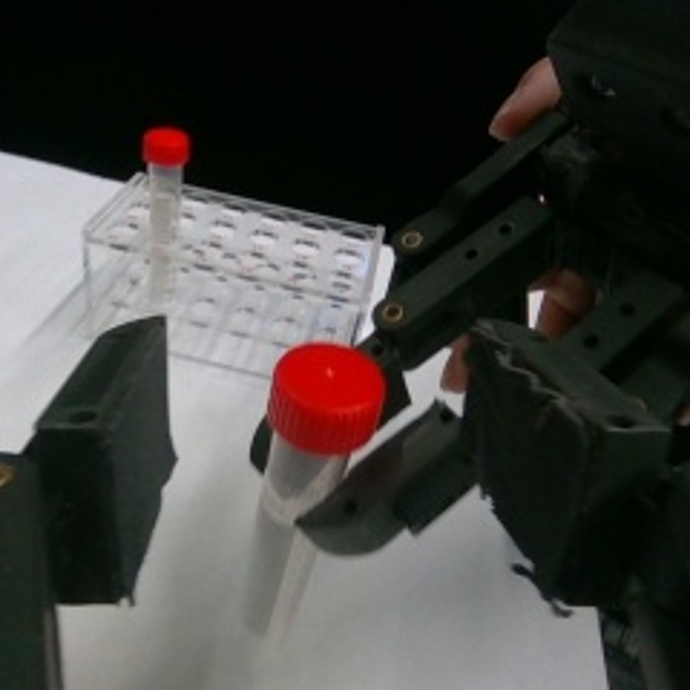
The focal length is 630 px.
Input: open gripper how much for the red cap located at (326, 389)? Give it in cm. Tell me briefly.
Output: Roughly 2.1 cm.
Input: What's the depth to the red cap located at (326, 389)? Give it in cm. Tell me briefly.
Output: 11.4 cm or so.
